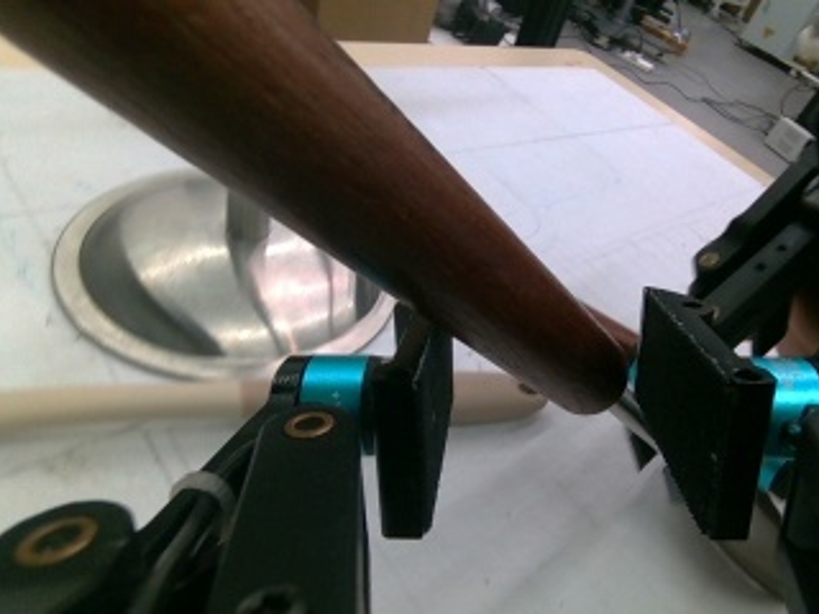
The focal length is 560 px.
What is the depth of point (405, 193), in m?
0.069
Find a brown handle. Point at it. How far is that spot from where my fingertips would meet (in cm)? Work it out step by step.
Where the fingertips would meet: pixel (541, 343), depth ≈ 11.4 cm
Brown handle: pixel (223, 72), depth ≈ 5.2 cm
Forward = object depth − fingertip depth = 5.2 − 11.4 = -6.2 cm
Right of the fingertips ≈ -3.5 cm
Down from the fingertips ≈ -3.0 cm
Distance = √(forward² + right² + down²) = √((-6.2)² + (-3.5)² + (-3.0)²) = 7.7 cm
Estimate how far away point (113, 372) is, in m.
0.208
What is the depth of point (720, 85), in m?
2.986
